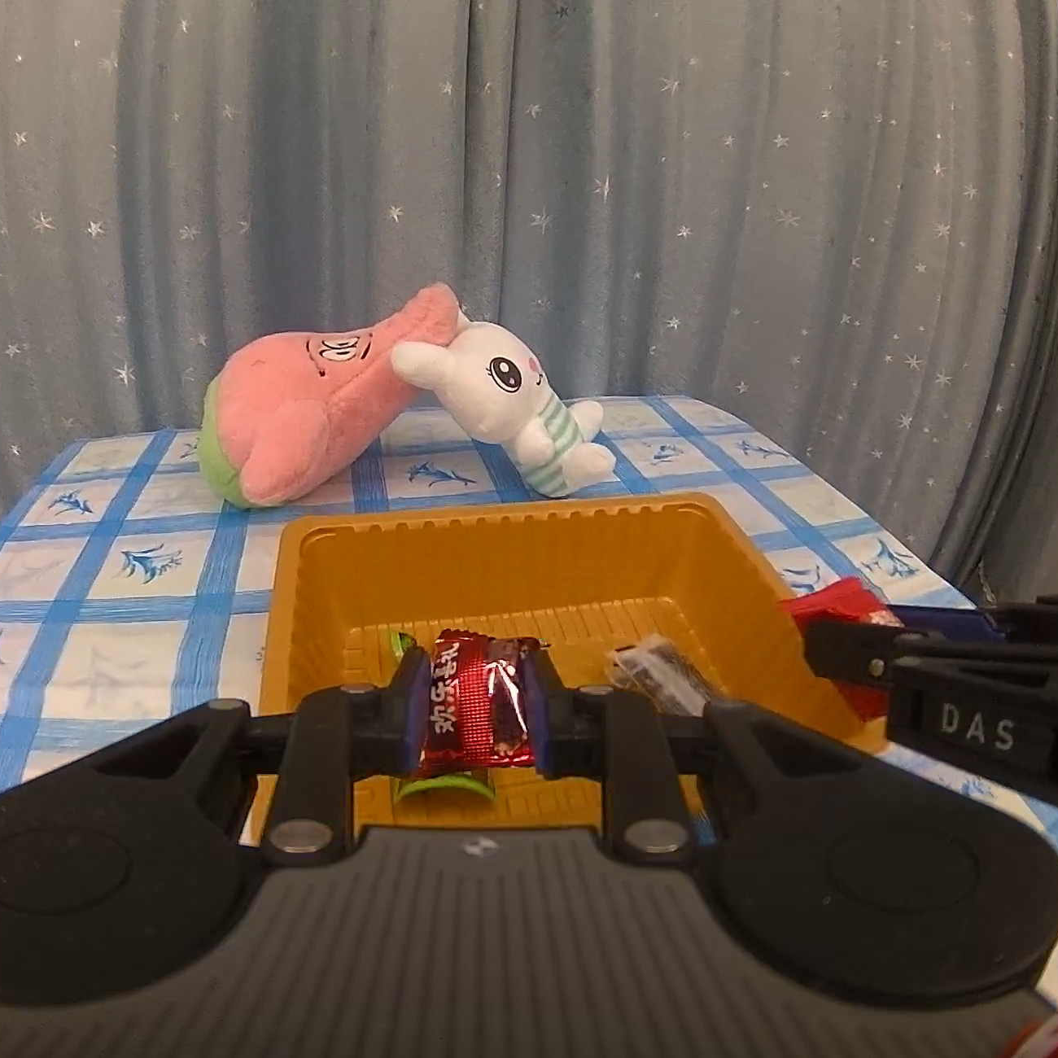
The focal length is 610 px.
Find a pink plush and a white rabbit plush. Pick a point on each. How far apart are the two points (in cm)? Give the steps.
Pink plush: pixel (302, 415), depth ≈ 42.3 cm
White rabbit plush: pixel (520, 406), depth ≈ 45.1 cm
Difference in the image plane ≈ 15.9 cm
Depth difference = 45.1 - 42.3 = 2.8 cm
Straight-line distance = √(difference in the image plane² + depth difference²) = √(15.9² + 2.8²) = 16.1 cm
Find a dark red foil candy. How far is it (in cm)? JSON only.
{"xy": [476, 713], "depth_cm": 13.6}
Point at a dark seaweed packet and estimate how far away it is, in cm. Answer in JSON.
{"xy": [668, 675], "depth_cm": 30.2}
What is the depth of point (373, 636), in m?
0.35
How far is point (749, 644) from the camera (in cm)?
31.5
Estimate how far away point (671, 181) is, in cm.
66.3
